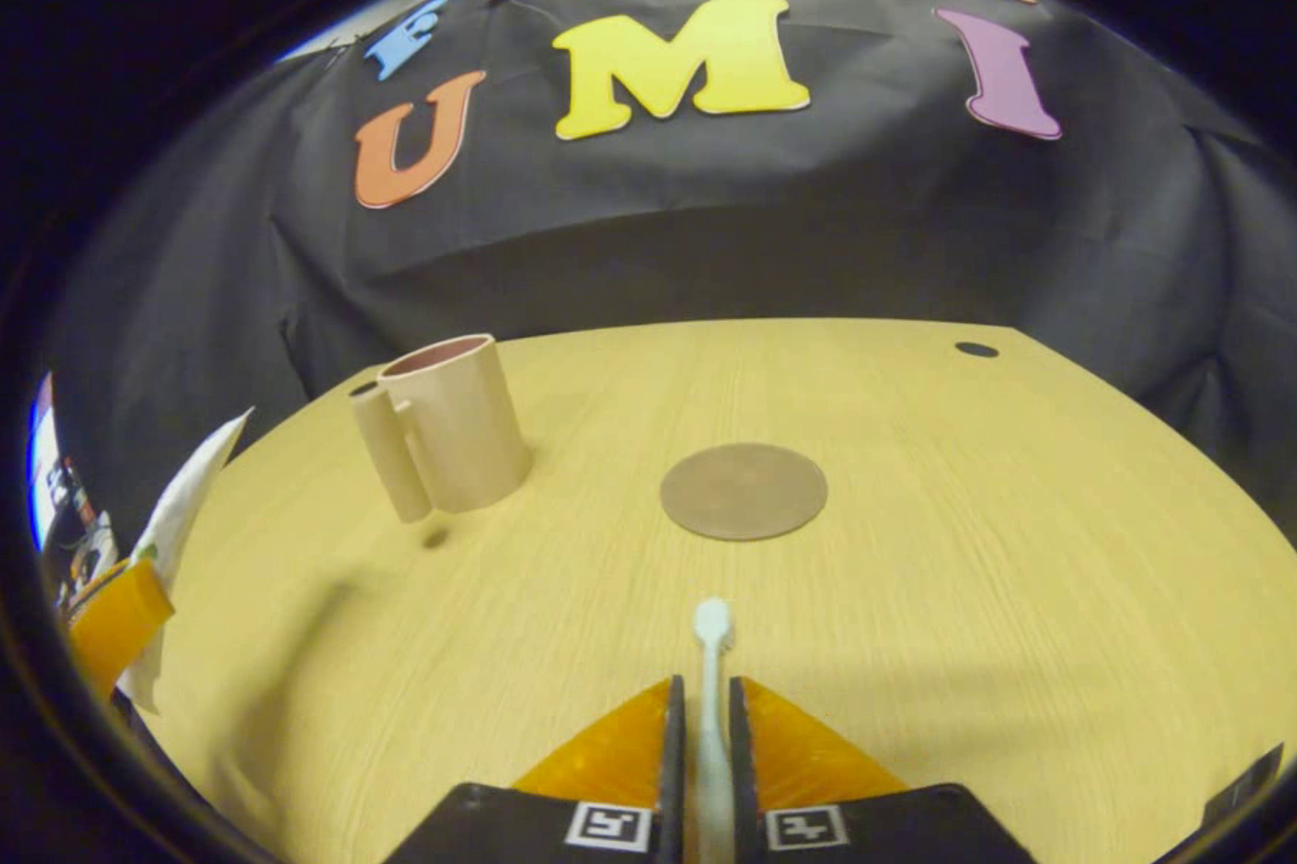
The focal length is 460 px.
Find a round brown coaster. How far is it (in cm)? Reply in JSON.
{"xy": [745, 490], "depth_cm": 26.7}
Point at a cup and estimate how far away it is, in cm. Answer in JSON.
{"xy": [439, 421], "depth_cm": 22.9}
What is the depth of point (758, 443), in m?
0.313
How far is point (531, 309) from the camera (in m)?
0.613
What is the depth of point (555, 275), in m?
0.575
